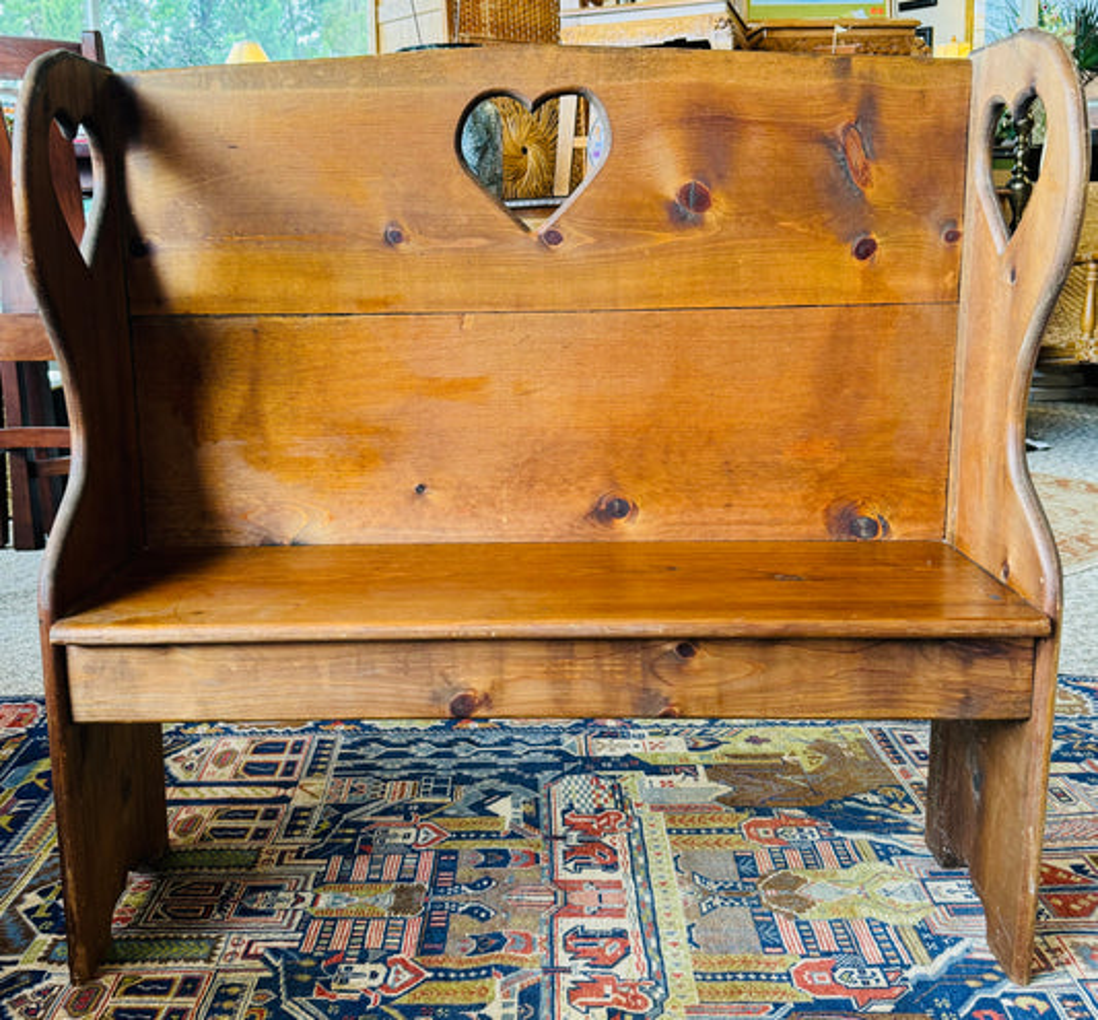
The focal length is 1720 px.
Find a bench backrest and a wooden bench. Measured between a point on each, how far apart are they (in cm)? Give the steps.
Bench backrest: pixel (555, 326), depth ≈ 214.2 cm
Wooden bench: pixel (553, 415), depth ≈ 216.3 cm
Gap across the image ≈ 11.0 cm
Depth gap = 216.3 - 214.2 = 2.1 cm
Straight-line distance = √(gap across the image² + depth gap²) = √(11.0² + 2.1²) = 11.2 cm
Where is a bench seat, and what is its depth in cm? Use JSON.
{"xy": [555, 633], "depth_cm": 185.7}
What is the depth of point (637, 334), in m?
2.14
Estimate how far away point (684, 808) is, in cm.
237.1
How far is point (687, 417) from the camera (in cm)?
216.1
